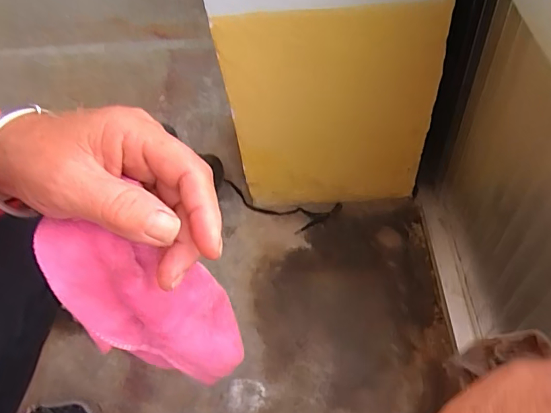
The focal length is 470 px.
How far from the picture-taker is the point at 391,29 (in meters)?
0.474

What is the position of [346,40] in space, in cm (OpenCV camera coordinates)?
(7.4, -17.4, 48.8)

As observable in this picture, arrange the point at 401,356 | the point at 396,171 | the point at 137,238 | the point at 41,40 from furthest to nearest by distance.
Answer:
the point at 41,40, the point at 396,171, the point at 401,356, the point at 137,238

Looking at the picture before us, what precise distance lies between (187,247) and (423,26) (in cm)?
36.4

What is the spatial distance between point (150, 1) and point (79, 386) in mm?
949

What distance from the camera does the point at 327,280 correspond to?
26.12 inches

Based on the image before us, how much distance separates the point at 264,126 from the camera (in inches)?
24.07

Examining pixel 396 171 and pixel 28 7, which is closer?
pixel 396 171

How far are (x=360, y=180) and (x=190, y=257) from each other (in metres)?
0.483

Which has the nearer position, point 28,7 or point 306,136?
point 306,136

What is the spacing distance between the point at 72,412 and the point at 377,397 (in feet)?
1.155

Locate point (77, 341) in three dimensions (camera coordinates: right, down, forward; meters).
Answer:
(-0.264, 0.180, 0.644)

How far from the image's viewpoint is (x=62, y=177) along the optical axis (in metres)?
0.215

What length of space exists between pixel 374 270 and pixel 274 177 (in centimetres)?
19.6

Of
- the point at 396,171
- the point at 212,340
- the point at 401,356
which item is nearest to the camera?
the point at 212,340

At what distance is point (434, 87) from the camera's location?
0.549m

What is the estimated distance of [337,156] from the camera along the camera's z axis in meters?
0.649

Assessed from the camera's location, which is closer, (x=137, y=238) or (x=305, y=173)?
(x=137, y=238)

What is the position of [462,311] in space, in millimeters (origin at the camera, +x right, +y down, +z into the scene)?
(236, 132, 584)

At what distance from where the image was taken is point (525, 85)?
0.441 metres

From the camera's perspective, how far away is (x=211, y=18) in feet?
1.578

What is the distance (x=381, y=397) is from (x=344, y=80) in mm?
377

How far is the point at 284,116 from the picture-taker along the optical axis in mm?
594
